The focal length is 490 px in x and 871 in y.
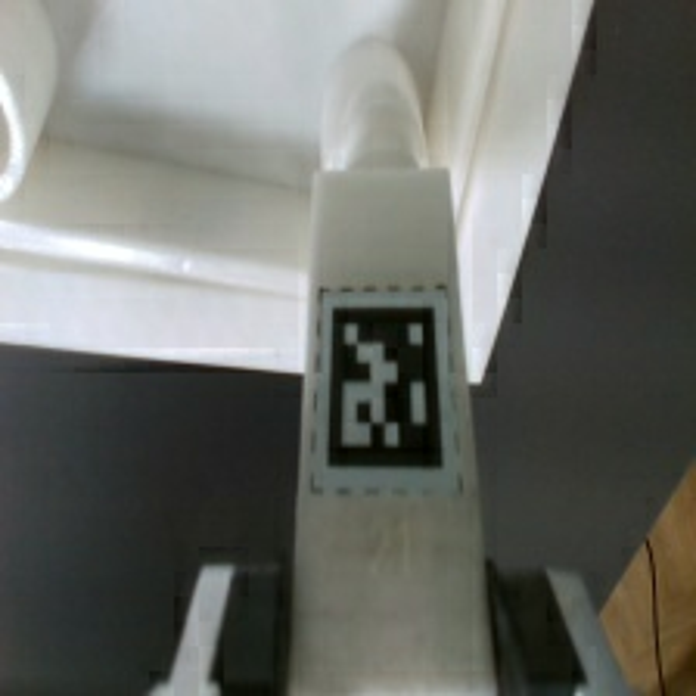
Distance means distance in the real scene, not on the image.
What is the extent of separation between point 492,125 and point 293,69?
0.207ft

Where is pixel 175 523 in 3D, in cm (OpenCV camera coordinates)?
(-9.3, 5.4, 25.9)

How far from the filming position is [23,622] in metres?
0.293

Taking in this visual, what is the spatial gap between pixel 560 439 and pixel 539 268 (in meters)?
0.070

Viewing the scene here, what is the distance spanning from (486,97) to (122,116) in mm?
114

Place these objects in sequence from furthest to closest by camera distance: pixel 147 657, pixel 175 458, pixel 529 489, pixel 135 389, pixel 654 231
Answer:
pixel 147 657 → pixel 529 489 → pixel 175 458 → pixel 135 389 → pixel 654 231

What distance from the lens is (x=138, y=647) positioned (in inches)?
12.26

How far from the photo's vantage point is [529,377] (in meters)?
0.225

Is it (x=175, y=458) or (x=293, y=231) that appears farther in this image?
(x=175, y=458)

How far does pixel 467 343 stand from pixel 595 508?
0.478ft

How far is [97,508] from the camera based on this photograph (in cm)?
25.0

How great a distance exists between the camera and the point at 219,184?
167mm

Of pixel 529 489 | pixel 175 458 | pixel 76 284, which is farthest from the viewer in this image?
pixel 529 489

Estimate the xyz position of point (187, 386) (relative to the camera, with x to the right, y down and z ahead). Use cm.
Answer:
(-7.3, 1.1, 21.7)

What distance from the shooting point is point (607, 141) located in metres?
0.176

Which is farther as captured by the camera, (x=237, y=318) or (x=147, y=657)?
(x=147, y=657)

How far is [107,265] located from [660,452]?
0.261 m

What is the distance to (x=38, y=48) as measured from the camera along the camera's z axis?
14.2cm

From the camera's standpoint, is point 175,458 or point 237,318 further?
point 175,458

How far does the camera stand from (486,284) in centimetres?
16.2

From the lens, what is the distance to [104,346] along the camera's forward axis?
0.546 feet

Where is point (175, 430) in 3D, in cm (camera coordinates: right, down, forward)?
(-8.2, 2.3, 22.8)

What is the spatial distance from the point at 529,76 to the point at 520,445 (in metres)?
0.139
